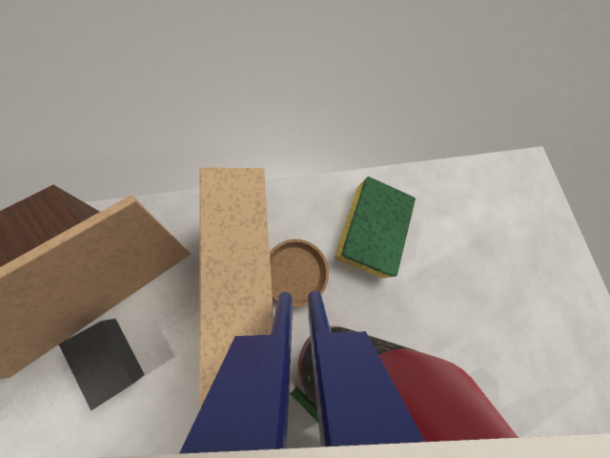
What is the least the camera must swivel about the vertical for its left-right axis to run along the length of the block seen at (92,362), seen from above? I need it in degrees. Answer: 57
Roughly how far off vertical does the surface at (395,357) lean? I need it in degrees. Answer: 0
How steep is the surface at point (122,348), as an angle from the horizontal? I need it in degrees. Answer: 90
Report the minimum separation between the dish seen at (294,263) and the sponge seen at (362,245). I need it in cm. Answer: 1.3
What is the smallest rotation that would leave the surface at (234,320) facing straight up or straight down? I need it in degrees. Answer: 0
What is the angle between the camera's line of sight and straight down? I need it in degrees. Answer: 19
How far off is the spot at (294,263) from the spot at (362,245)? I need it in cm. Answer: 6.8
